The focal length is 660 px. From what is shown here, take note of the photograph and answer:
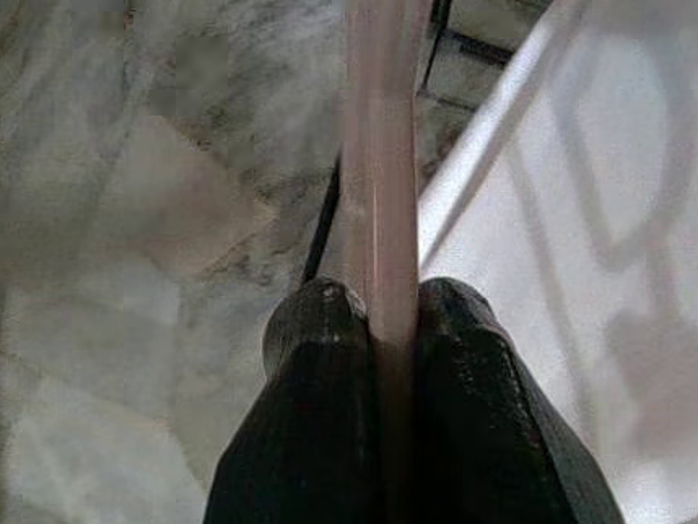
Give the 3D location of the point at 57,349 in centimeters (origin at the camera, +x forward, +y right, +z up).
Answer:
(84.8, -38.1, -11.4)

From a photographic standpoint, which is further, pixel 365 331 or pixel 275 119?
pixel 275 119

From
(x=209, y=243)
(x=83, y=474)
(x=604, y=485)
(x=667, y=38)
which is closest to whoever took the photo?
(x=604, y=485)

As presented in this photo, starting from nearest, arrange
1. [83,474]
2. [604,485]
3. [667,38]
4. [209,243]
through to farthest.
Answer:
[604,485], [667,38], [83,474], [209,243]

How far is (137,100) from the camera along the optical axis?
112.1 centimetres

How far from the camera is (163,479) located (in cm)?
76.8

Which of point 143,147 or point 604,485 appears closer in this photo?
point 604,485

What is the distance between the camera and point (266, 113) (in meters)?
1.150

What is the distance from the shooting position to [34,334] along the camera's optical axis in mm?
856

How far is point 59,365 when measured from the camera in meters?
0.835

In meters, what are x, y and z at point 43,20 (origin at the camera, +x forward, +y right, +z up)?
(1.204, -0.568, 0.448)

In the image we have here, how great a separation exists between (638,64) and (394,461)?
0.663 feet

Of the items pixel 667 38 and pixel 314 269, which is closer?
pixel 667 38

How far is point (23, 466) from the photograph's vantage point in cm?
76.0

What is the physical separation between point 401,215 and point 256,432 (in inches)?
1.29

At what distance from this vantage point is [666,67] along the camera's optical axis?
0.726 feet

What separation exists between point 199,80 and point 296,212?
341 millimetres

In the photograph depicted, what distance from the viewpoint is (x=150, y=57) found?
1.188 m

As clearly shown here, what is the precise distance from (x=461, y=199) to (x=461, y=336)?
23.7cm

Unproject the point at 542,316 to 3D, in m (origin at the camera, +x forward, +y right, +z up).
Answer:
(0.281, 0.082, -0.023)

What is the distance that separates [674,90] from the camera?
22.0 cm

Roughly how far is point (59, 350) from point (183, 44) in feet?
2.119

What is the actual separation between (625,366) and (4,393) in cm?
78.8
